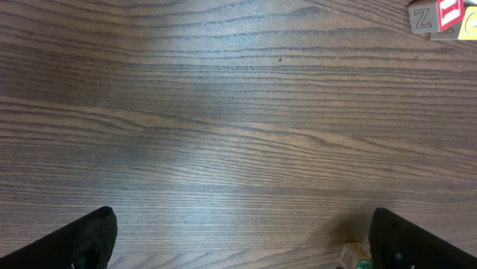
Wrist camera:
The block near <434, 14> within 0.1m of the fingers' ends?
Answer:
no
